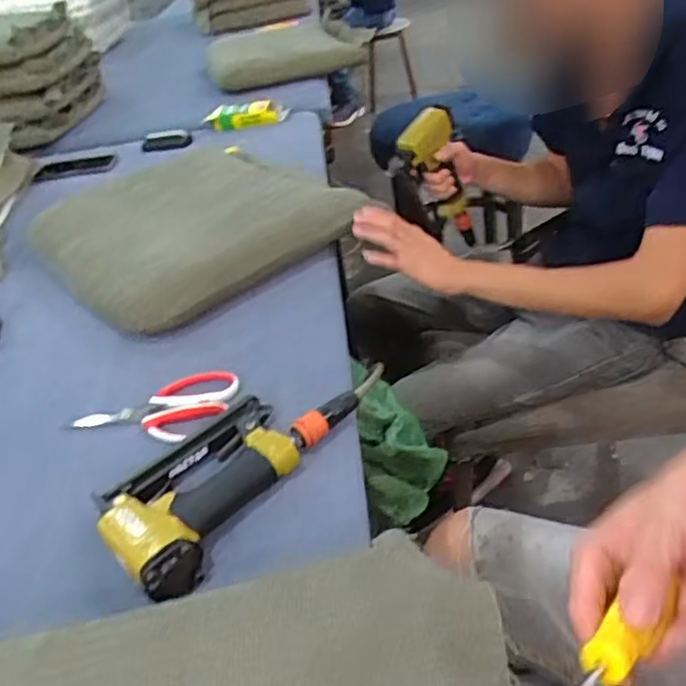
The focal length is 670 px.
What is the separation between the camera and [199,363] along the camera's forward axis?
759 millimetres

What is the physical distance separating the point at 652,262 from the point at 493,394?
1.023 ft

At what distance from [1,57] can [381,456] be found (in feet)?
3.84

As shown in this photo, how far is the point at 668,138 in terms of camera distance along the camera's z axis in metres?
0.85

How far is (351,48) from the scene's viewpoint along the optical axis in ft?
5.65

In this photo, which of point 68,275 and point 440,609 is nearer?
point 440,609

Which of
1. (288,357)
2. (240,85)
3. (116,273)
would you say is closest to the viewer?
(288,357)

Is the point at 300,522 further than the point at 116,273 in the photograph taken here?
No

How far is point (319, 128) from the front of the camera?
4.822 ft

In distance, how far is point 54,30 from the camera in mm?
1677

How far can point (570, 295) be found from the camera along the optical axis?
2.884ft

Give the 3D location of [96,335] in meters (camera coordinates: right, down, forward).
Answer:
(-0.310, -0.009, 0.845)

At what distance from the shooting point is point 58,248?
0.98 m

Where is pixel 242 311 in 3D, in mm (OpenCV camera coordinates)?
(-122, -38, 818)

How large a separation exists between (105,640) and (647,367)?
90.3 cm

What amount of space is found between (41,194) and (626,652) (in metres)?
1.32

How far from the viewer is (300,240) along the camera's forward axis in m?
0.87

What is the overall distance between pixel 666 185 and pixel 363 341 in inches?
25.68

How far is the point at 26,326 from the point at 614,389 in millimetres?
872

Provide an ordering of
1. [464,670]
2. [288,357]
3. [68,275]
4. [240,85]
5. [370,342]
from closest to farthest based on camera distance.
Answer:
[464,670] → [288,357] → [68,275] → [370,342] → [240,85]

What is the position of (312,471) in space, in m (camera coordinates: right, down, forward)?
(-0.027, 0.115, 0.606)

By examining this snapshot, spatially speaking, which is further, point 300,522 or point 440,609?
point 300,522

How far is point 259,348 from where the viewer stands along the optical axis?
0.77 meters
